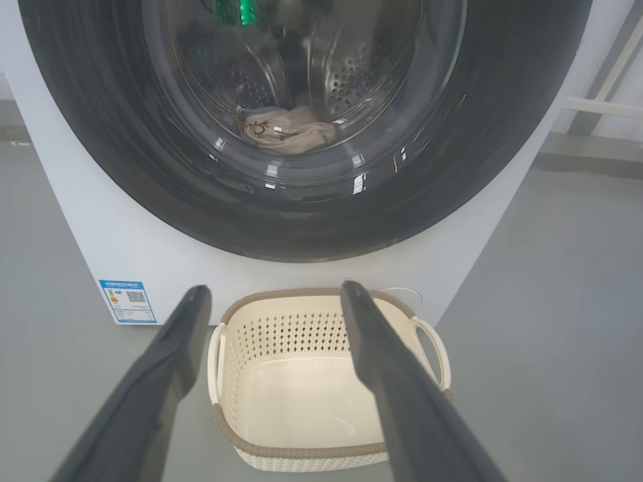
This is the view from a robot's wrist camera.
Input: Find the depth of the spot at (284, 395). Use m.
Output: 0.51 m, roughly.
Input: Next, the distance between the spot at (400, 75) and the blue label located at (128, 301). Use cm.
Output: They're about 50 cm apart.
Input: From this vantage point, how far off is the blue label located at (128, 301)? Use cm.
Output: 50 cm.
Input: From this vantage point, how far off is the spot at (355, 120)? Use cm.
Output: Approximately 41 cm.
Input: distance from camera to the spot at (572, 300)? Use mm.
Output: That's 769 mm.
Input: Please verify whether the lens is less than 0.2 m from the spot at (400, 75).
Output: no
